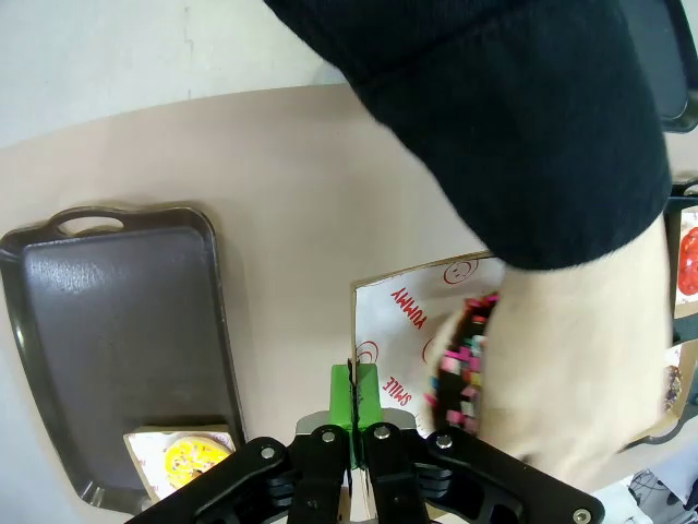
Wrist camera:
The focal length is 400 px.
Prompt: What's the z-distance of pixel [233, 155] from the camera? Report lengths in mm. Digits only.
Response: 353

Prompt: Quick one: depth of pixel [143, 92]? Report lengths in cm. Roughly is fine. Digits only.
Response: 34

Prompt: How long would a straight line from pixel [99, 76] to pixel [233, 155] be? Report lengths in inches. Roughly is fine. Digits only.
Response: 7

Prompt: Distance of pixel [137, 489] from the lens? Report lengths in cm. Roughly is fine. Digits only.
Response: 42

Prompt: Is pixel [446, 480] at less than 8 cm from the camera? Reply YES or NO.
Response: NO.

